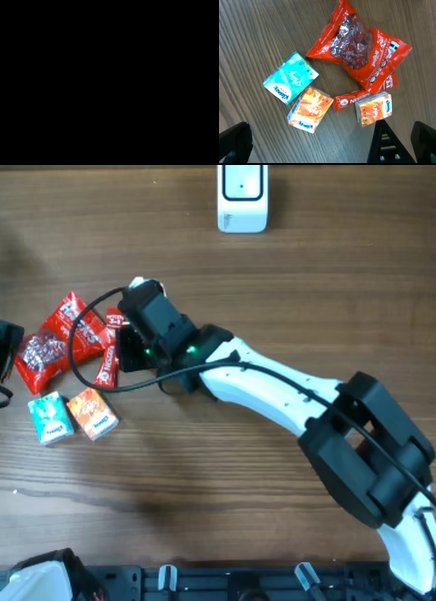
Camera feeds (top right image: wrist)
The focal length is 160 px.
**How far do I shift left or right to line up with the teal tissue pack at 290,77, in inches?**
2.5 inches to the left

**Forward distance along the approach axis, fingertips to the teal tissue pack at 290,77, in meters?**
0.153 meters

